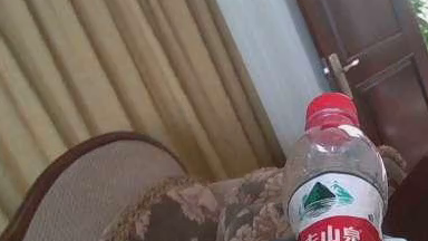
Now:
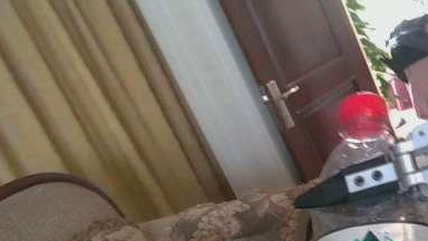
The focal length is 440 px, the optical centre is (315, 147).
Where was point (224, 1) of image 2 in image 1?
out of view
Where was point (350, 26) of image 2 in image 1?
[410, 4]
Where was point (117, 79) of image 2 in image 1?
[181, 49]
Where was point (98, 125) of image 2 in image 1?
[163, 92]
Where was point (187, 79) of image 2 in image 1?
[249, 50]
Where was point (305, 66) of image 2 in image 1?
[366, 41]
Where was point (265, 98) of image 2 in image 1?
[326, 70]
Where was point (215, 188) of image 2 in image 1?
[268, 159]
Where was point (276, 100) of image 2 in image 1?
[337, 73]
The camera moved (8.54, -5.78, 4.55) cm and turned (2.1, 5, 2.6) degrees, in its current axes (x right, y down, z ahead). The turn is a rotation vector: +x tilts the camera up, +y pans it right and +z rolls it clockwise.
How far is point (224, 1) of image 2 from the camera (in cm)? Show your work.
Match in image 1: out of view, so can't triangulate
Estimated depth ~ 190.4 cm
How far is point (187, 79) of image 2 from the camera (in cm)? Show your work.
Match in image 1: (249, 50)
Lens distortion: small
Corrected for the turn = (249, 50) rotated by (-2.1, -5, -2.6) degrees = (206, 69)
Shift in x = 206 - 187 = 19 px
Pixels from centre = 206 - 315 = -109 px
Depth = (focal length * move right - pixels from centre * move ahead) / shift = (440 * 8.54 - (-109) * 4.55) / 19 = (3757.6 - (-495.95)) / 19 = 4253.55 / 19 = 223.9 cm
